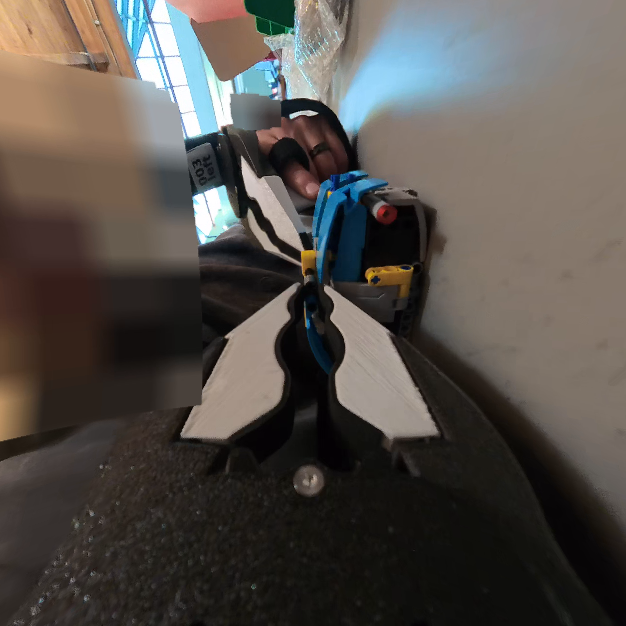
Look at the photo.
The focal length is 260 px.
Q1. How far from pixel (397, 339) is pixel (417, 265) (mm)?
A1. 59

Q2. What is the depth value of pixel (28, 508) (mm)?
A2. 233

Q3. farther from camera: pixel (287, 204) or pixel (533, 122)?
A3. pixel (287, 204)

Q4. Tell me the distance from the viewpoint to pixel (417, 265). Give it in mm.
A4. 136

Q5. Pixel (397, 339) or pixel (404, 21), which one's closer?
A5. pixel (397, 339)

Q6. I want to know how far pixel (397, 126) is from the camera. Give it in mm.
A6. 160

